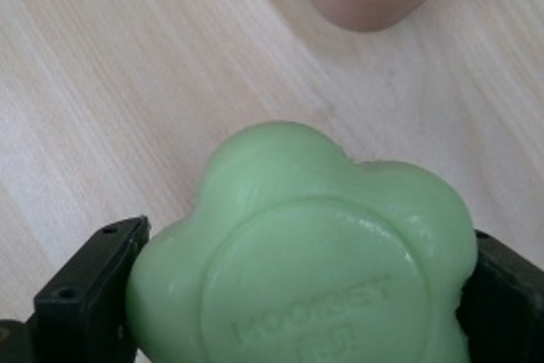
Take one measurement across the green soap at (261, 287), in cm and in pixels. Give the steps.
Physical size: about 5.7 cm
Edge pixels: (130, 287), (461, 287)
Apparent size = 461 - 130 = 331 px
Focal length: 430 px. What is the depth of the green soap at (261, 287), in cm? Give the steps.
Depth = focal length * physical size / apparent size = 430 * 5.7 / 331 = 7.4 cm
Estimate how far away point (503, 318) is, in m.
0.071
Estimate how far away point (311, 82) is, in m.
0.152
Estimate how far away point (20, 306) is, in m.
0.151
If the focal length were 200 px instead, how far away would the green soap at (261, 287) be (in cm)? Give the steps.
Depth = focal length * physical size / apparent size = 200 * 5.7 / 331 = 3.4 cm
